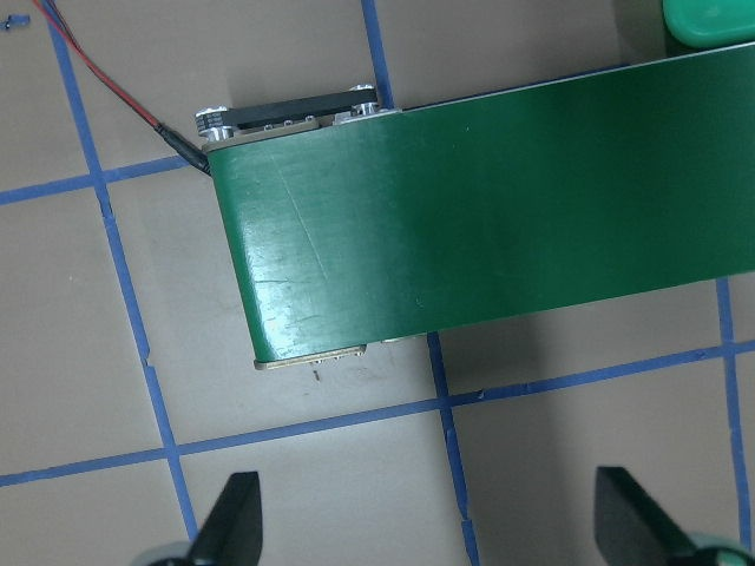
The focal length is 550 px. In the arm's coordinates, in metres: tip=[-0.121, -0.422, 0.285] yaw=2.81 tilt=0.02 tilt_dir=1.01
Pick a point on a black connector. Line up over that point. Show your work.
Black connector: at (184, 147)
Going straight down, the gripper lands at: (402, 327)
Gap right in the image ≈ -0.165 m
Gap up in the image ≈ 0.133 m
Image right, in the arm's axes = (cos(yaw), sin(yaw)) = (cos(2.81), sin(2.81)) = (-0.946, 0.326)
Image up, in the arm's axes = (-sin(yaw), cos(yaw)) = (-0.326, -0.946)
Move = gap right × image right + gap up × image up = -0.165 × (-0.946, 0.326) + 0.133 × (-0.326, -0.946) = (0.113, -0.180) m
Target = tip + move = (-0.121, -0.422) + (0.113, -0.180) = (-0.008, -0.602) m
Distance to move = √(0.113² + (-0.180)²) = 0.213 m
Lined up before the move (within 0.02 m)? 0.213 ≥ 0.02, so no
